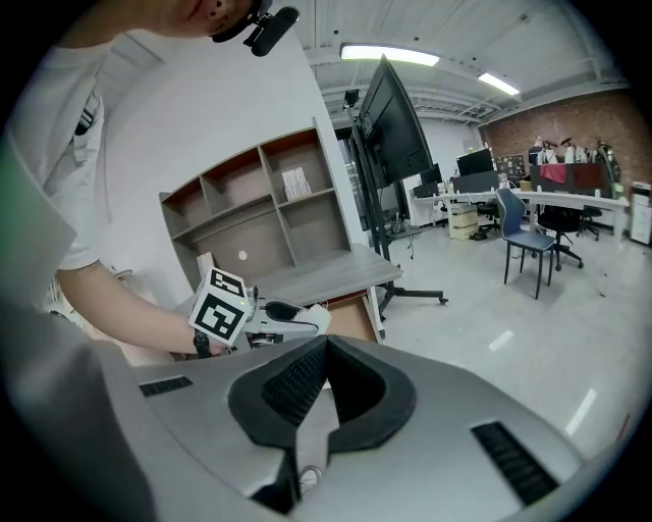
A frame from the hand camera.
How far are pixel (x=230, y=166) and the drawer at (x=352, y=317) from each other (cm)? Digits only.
83.9
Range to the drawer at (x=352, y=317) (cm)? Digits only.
45.6
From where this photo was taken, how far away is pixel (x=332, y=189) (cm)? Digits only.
59.9
